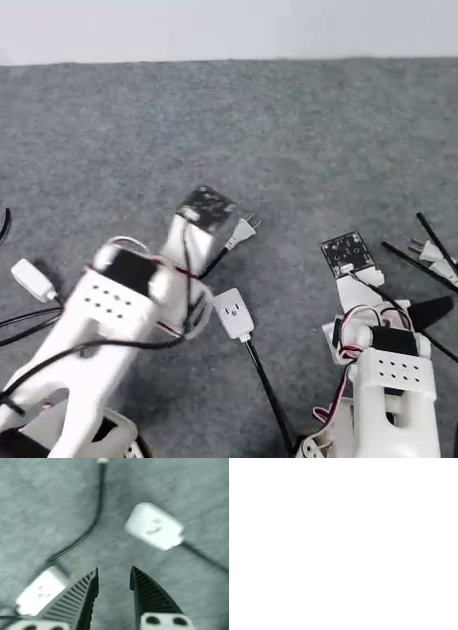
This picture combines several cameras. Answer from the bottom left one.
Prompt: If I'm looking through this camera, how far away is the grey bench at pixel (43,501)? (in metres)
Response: 0.174 m

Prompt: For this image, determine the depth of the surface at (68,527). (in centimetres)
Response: 17.8 cm

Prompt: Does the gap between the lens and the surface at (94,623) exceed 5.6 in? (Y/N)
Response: Y

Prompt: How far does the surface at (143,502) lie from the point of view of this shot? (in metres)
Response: 0.172 m

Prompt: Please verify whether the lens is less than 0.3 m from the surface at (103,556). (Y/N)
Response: Y

